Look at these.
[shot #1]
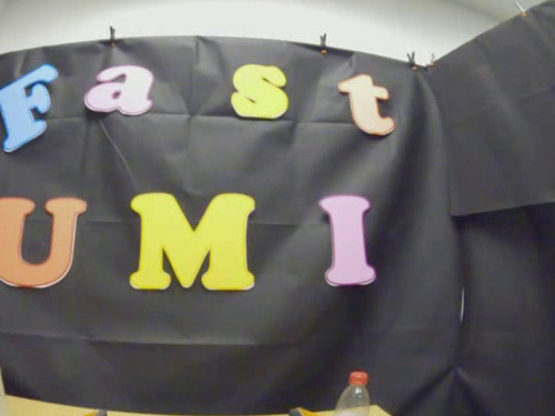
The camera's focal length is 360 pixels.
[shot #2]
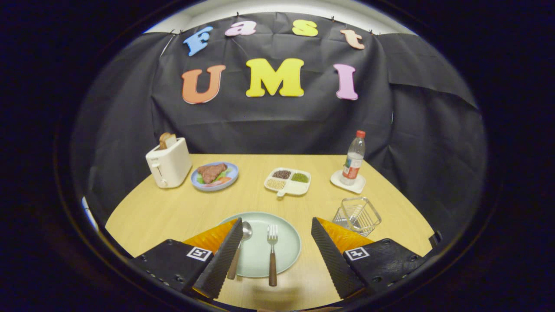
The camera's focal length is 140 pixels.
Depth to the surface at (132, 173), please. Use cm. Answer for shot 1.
The camera is 100.4 centimeters from the surface at (132, 173).
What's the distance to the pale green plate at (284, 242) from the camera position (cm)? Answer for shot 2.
The pale green plate at (284, 242) sits about 25.9 centimeters away.
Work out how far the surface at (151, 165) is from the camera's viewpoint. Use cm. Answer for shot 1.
Roughly 102.6 centimeters from the viewpoint.
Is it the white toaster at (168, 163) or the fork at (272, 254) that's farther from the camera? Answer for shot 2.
the white toaster
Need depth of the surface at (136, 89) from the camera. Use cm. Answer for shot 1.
Approximately 107.7 centimeters.
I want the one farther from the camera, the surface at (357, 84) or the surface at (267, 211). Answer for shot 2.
The surface at (357, 84) sits farther back.
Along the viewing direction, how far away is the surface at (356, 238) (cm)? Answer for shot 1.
111.6 centimeters or so.
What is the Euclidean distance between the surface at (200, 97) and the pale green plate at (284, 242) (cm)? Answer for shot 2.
95.9 centimeters or so.
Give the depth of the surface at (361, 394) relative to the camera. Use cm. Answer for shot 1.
51.6 centimeters from the camera.
